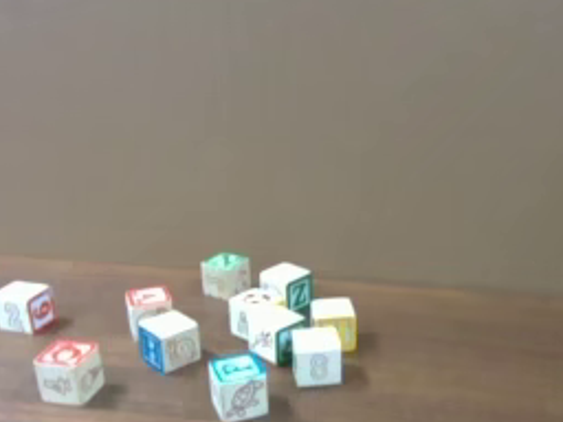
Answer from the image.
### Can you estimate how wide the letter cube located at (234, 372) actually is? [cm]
3.2 cm

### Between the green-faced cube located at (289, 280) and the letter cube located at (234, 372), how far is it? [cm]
13.7 cm

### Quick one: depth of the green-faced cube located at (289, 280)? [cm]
55.4 cm

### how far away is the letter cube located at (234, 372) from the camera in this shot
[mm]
432 mm

